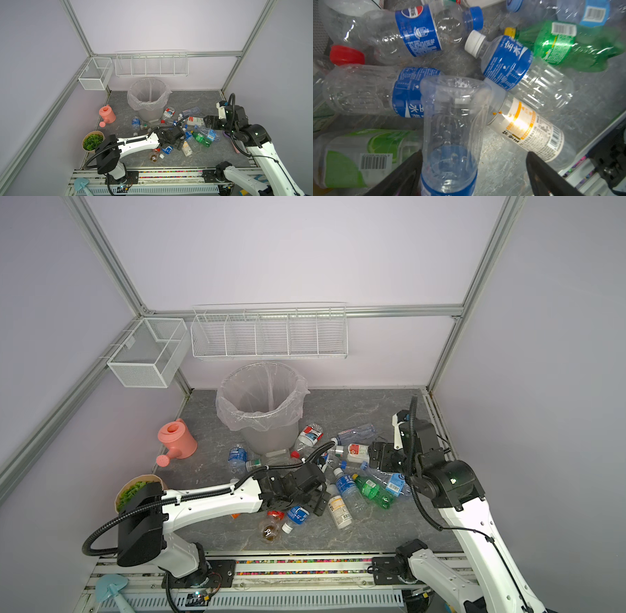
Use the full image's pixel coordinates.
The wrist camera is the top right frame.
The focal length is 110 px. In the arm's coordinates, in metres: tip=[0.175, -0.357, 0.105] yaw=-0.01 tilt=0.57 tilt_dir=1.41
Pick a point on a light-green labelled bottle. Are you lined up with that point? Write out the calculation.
Light-green labelled bottle: pixel (355, 159)
Where the gripper would land: (469, 153)
Offset right in the picture ≈ -0.124 m
Offset up in the picture ≈ -0.010 m
Picture right, in the arm's axes = (cos(yaw), sin(yaw)) = (cos(-0.01), sin(-0.01)) = (1.000, -0.010)
Picture up, in the arm's axes = (-sin(yaw), cos(yaw)) = (0.010, 1.000)
Move = offset right · picture right + offset up · picture up = -0.124 · (1.000, -0.010) + (-0.010) · (0.010, 1.000) = (-0.124, -0.009) m
New position = tip + move = (0.175, -0.357) + (-0.124, -0.009) = (0.051, -0.366) m
Distance to move = √((-0.124)² + (-0.009)²) = 0.124 m
Lined up (within 0.02 m)? 0.124 ≥ 0.02, so no
